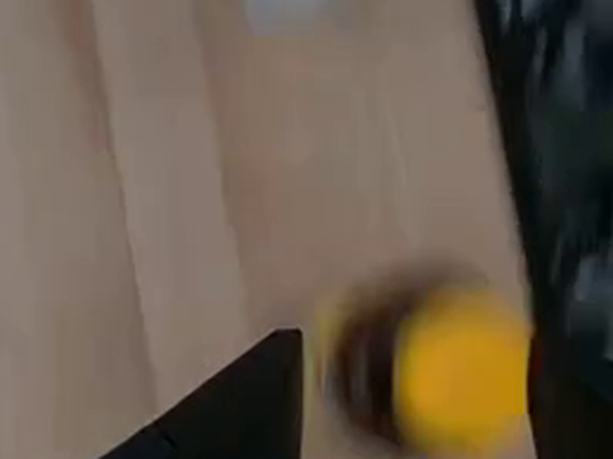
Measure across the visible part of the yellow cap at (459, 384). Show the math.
True size ≈ 5.5 cm
Opposite edges: (454, 458), (466, 289)
Apparent size = √((466 - 454)² + (458 - 289)²) = 169 px
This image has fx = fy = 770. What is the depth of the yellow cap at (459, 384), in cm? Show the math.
Distance = focal length × true size / apparent size = 770 × 5.5 / 169 = 25.1 cm
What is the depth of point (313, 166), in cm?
38.1
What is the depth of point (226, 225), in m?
0.36
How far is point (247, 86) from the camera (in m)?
0.37
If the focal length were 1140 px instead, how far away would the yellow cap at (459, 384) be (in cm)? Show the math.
Distance = focal length × true size / apparent size = 1140 × 5.5 / 169 = 37.1 cm
